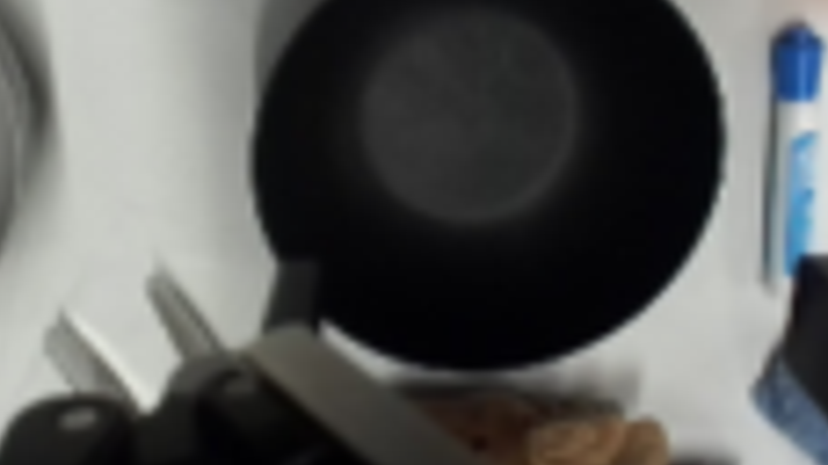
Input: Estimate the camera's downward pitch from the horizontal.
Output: 66 deg
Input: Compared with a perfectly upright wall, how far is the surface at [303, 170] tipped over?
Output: 28 deg
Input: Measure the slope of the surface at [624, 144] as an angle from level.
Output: 58 deg
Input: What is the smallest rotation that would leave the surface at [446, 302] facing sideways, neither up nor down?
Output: 25 deg
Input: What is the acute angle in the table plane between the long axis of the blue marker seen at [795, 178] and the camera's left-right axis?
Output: 85 deg
